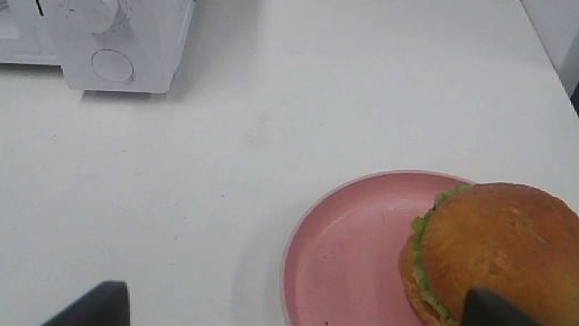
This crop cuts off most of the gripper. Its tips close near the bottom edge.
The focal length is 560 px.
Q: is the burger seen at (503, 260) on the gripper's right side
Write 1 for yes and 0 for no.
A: 1
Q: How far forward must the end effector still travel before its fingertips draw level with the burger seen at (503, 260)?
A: 17.2 centimetres in the pointing direction.
